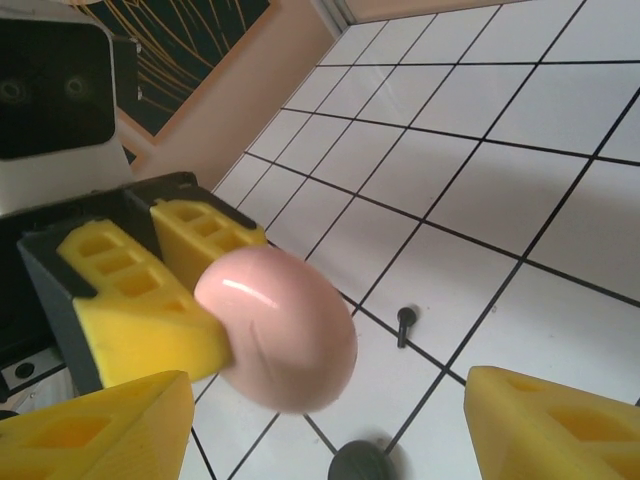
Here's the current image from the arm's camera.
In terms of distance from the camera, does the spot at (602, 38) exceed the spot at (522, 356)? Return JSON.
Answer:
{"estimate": true}
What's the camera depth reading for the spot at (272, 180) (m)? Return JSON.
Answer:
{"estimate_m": 0.571}
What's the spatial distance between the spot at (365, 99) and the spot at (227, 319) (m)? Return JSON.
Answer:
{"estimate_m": 0.500}
